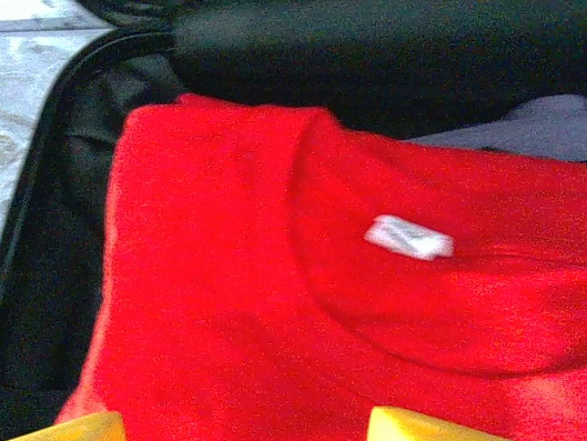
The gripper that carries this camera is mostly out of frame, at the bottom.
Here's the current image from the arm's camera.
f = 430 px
The red T-shirt at pixel (252, 322): how far in front of the fingers, along the direction the hand points? Report lengths in m. A rough figure will do.
0.08
